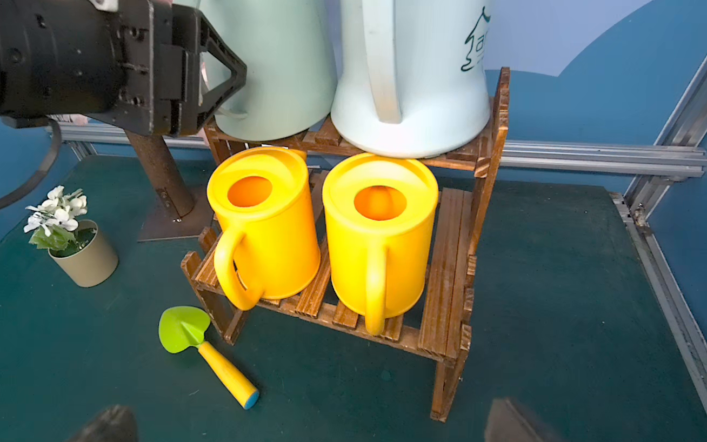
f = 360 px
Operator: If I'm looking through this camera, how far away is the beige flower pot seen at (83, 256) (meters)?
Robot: 0.531 m
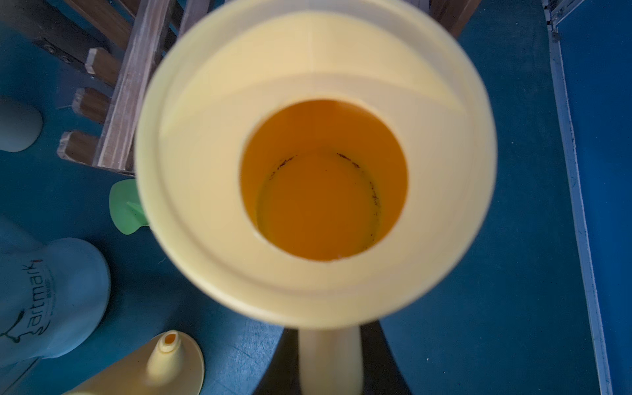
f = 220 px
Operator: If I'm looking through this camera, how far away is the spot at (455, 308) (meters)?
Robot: 0.295 m
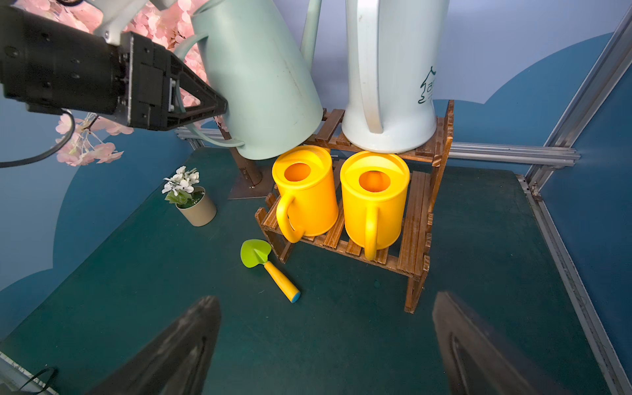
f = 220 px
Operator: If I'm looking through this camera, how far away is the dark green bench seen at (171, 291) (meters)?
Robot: 0.531 m
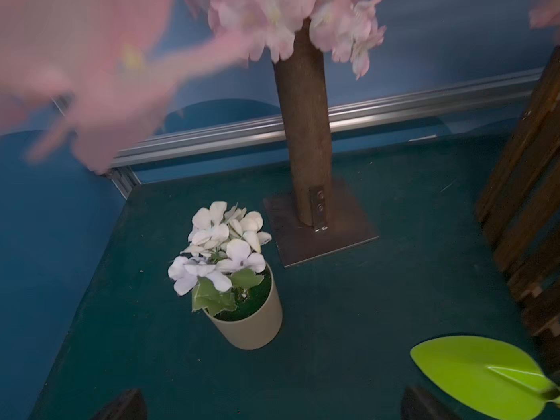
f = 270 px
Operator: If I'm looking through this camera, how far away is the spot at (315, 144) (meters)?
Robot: 0.308 m
